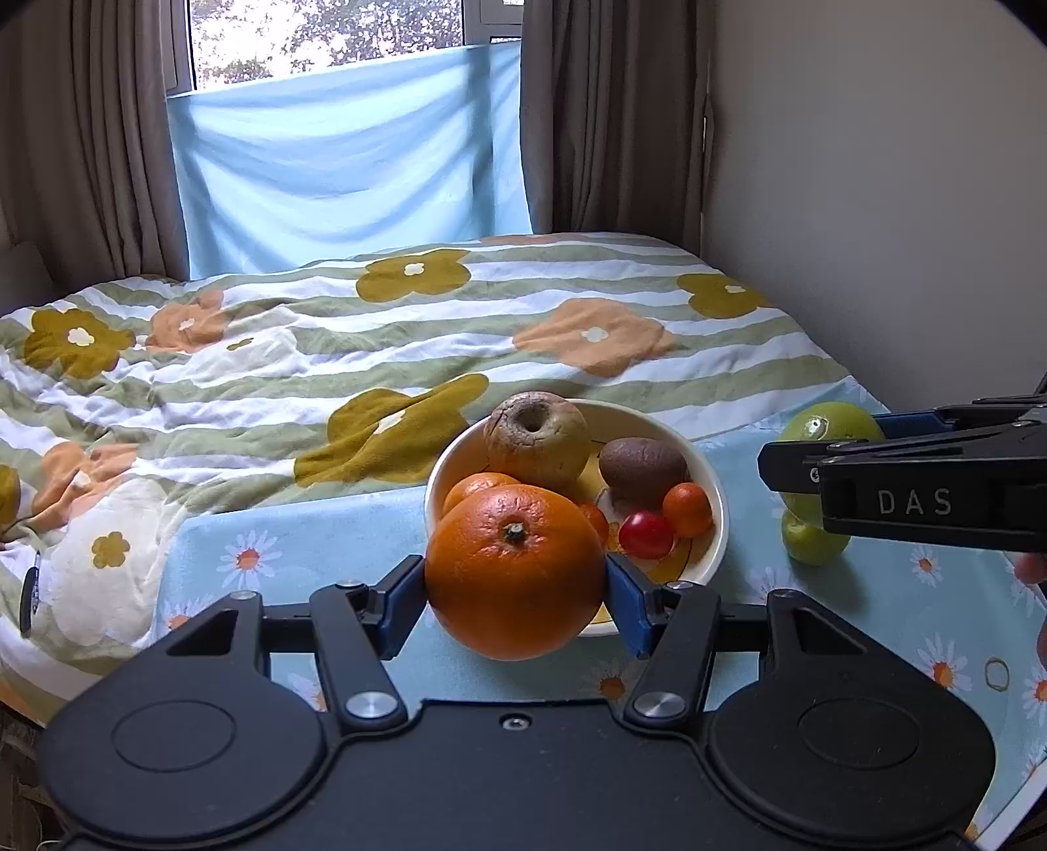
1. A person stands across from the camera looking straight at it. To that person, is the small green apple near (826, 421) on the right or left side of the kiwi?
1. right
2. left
2
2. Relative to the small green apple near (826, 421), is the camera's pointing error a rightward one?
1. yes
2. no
2
